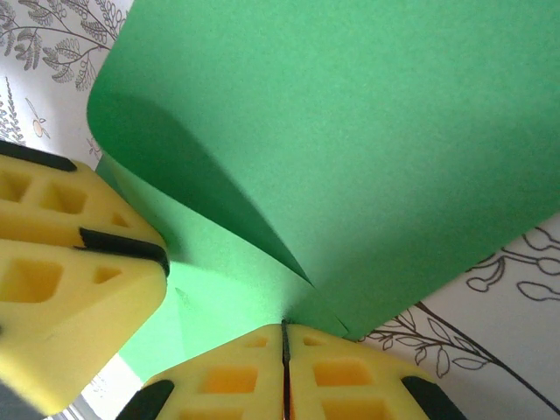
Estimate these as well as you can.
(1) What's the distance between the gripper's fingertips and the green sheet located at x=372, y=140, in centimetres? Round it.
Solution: About 6 centimetres.
